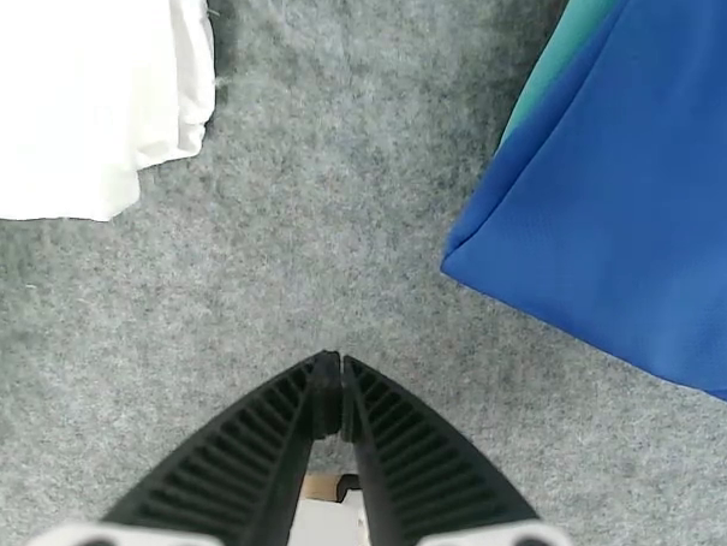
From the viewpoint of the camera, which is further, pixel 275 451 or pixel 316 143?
pixel 316 143

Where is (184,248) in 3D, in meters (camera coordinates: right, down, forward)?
(-0.075, -0.010, 0.229)

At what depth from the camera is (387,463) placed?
0.095m

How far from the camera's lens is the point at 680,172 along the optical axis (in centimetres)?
15.4

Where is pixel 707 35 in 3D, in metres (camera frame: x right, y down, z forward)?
(0.089, -0.061, 0.139)

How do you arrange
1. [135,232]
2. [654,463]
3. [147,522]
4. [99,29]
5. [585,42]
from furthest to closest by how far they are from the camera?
[654,463] → [135,232] → [99,29] → [585,42] → [147,522]

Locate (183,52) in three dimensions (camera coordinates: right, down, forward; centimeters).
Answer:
(-6.7, -8.2, 20.5)

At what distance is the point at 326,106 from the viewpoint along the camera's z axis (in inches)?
8.26

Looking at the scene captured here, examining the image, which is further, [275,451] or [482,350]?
[482,350]

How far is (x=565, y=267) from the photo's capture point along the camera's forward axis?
0.562 ft

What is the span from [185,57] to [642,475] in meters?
0.276

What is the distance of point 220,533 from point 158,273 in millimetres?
172

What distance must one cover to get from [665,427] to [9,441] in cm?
31.3

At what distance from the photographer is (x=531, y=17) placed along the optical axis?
0.648 feet

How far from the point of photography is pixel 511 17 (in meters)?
0.198

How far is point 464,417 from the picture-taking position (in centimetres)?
25.3

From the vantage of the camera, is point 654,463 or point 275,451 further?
point 654,463

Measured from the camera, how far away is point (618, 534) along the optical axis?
273mm

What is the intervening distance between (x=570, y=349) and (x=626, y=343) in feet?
0.212

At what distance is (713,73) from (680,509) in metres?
0.223

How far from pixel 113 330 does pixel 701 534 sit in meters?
0.306

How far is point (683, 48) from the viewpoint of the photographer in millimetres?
141

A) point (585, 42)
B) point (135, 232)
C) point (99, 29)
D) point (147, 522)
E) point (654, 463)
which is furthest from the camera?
point (654, 463)
